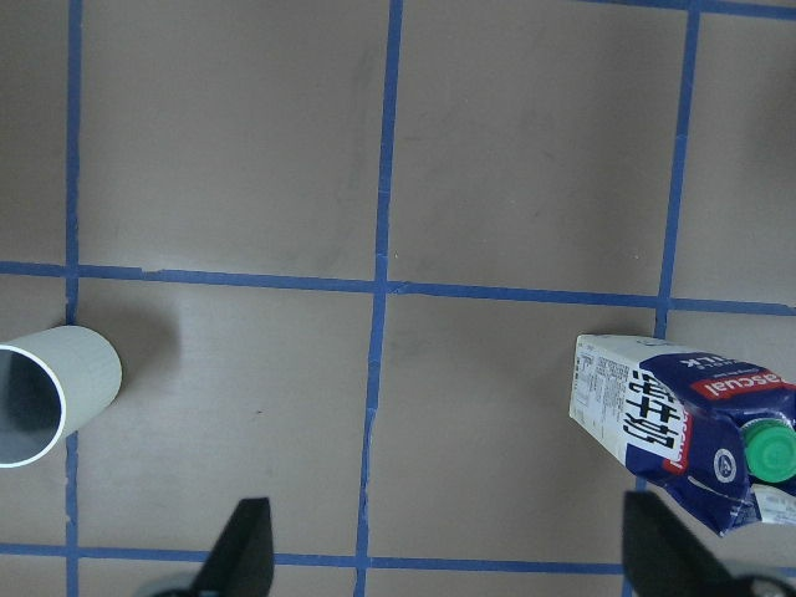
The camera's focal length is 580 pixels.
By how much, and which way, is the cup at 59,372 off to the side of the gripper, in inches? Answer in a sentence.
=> Measured left/right from the fingertips, the cup at 59,372 sits 9.4in left.
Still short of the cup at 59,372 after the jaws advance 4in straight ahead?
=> yes
